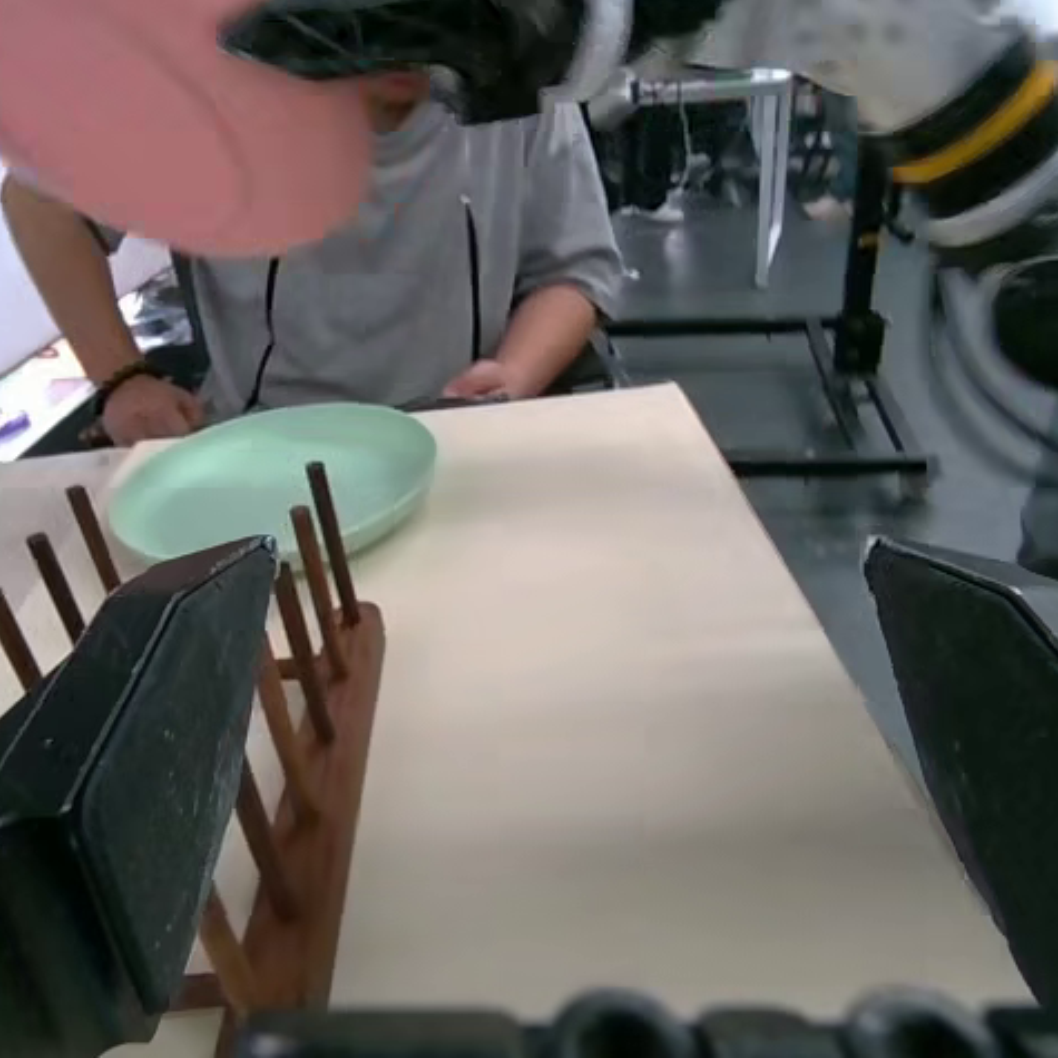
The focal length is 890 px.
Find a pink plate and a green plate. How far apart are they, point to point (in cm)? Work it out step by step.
Pink plate: pixel (123, 101), depth: about 27.0 cm
Green plate: pixel (268, 477), depth: about 55.4 cm
Offset in the image plane: about 10.5 cm
Depth offset = 55.4 - 27.0 = 28.4 cm
Distance = sqrt(offset in the image plane^2 + depth offset^2) = sqrt(10.5^2 + 28.4^2) = 30.3 cm
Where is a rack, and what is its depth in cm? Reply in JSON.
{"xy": [321, 840], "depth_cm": 28.9}
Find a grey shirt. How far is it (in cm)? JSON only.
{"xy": [437, 255], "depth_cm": 91.6}
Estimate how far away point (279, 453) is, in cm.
57.9
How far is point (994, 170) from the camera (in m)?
0.30
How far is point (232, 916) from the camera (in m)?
0.28
